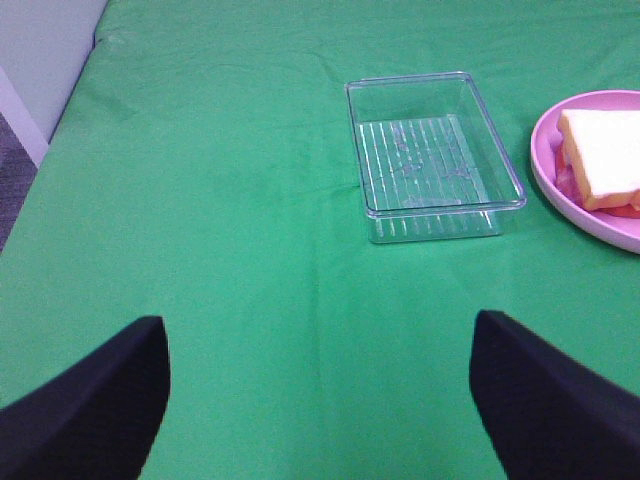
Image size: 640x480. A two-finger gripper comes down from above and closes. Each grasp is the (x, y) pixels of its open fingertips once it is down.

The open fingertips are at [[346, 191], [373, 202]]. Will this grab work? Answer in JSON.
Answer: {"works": false, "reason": "off_balance"}

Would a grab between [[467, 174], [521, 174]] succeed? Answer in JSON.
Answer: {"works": true}

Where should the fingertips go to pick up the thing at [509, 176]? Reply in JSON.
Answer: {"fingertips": [[463, 160], [510, 154]]}

